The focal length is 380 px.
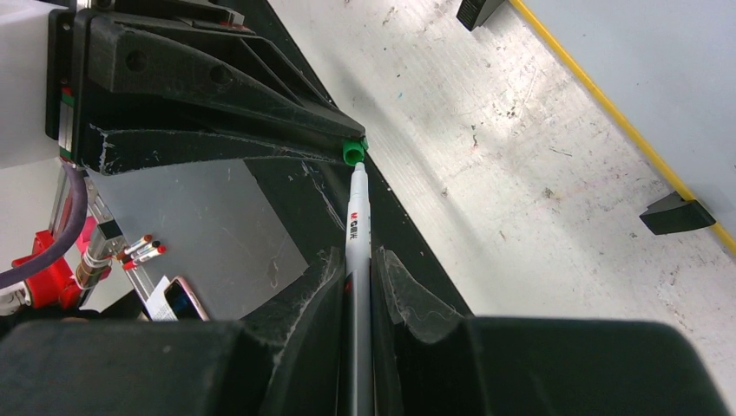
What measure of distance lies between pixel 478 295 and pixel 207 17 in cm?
25.0

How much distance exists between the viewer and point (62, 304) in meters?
0.818

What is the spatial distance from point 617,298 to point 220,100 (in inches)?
9.87

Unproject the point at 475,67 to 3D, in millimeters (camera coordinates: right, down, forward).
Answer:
(69, -89, 237)

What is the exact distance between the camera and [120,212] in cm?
61.2

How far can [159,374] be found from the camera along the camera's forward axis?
1.15 inches

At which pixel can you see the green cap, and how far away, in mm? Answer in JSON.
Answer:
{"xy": [351, 152], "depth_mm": 206}

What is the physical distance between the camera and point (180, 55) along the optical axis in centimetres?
14.4

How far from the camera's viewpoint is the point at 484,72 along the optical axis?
23.5cm

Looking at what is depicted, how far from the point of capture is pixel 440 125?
262mm

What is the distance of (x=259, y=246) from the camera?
1.387 ft

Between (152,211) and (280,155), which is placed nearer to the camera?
(280,155)

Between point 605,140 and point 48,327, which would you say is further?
point 605,140

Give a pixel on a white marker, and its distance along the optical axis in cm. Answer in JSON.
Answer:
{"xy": [357, 227], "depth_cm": 15.6}

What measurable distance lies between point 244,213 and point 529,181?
0.300 meters

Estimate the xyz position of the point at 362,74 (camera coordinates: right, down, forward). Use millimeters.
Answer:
(-2, -100, 285)

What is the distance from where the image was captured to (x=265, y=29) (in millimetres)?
325

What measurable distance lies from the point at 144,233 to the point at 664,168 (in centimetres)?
63.7

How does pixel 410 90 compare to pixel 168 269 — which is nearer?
pixel 410 90

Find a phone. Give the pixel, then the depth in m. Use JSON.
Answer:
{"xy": [179, 299], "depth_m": 0.558}
